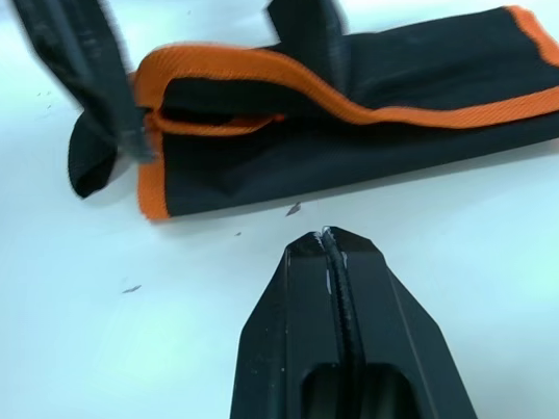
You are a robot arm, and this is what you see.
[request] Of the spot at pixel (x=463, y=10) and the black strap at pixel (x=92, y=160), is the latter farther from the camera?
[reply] No.
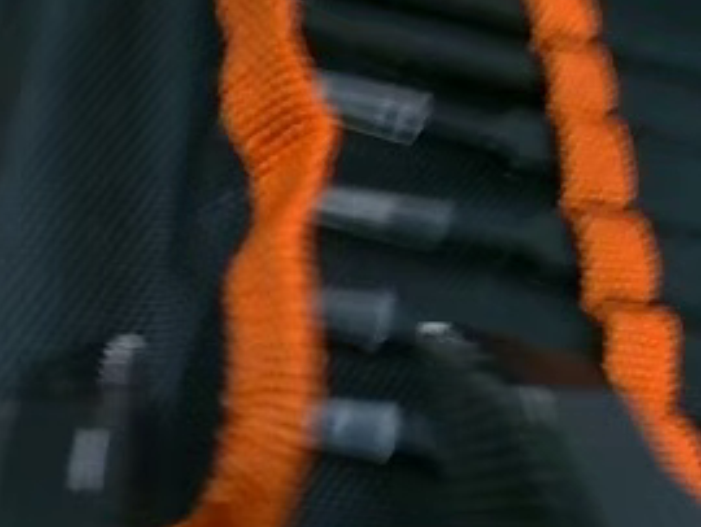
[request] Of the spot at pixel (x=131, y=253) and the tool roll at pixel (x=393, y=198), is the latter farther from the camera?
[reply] Yes.
